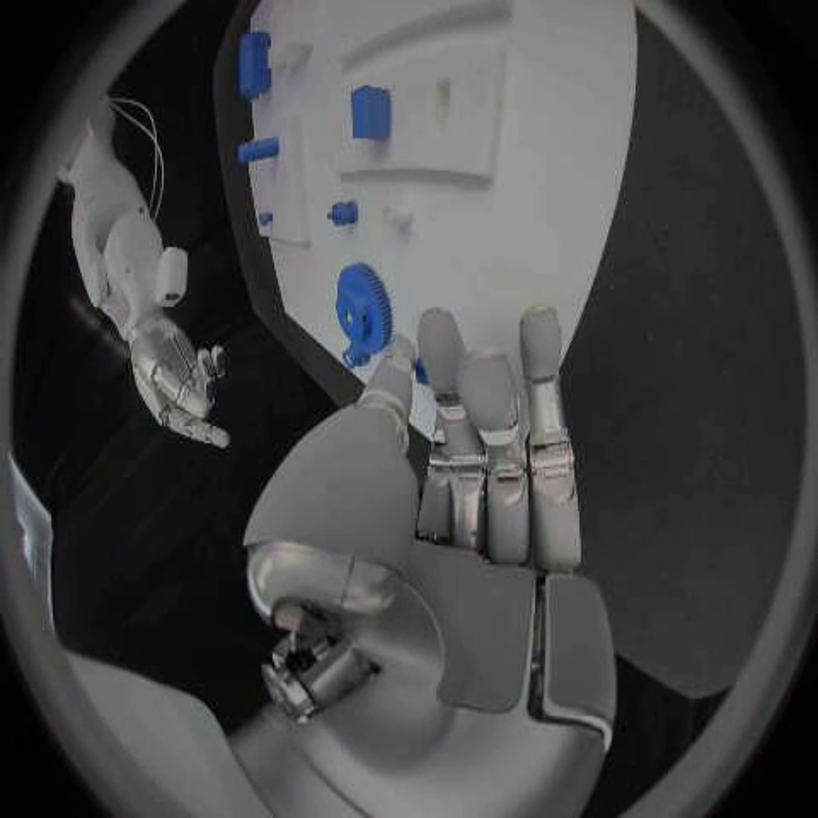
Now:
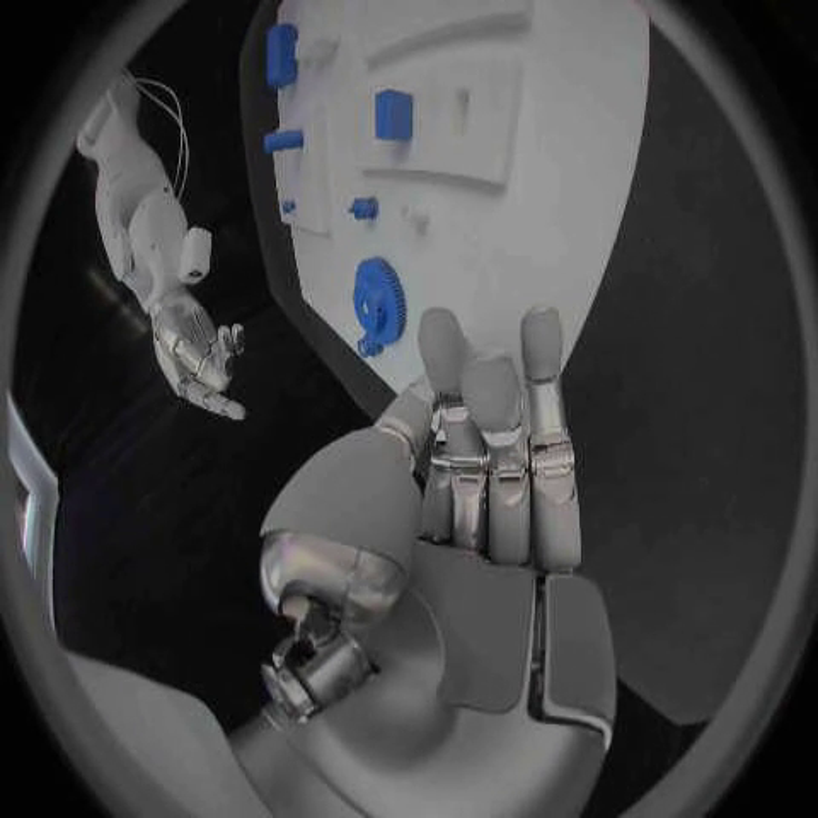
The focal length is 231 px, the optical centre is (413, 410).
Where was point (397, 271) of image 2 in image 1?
[381, 276]
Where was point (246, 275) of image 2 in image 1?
[227, 293]
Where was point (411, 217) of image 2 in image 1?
[393, 218]
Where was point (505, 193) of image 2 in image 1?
[491, 186]
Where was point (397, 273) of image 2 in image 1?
[382, 278]
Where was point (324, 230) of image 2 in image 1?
[303, 240]
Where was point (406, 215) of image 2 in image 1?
[388, 216]
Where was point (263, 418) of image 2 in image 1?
[248, 440]
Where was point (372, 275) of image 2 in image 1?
[355, 282]
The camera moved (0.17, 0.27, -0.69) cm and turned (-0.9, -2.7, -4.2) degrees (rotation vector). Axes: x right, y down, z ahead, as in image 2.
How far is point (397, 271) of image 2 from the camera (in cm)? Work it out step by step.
Match in image 1: (381, 276)
Lens distortion: too large to triangulate
Depth by eye ≈ 15.8 cm
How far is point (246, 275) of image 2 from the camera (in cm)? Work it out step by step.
Match in image 1: (227, 293)
Lens distortion: too large to triangulate
Depth by eye ≈ 78.0 cm
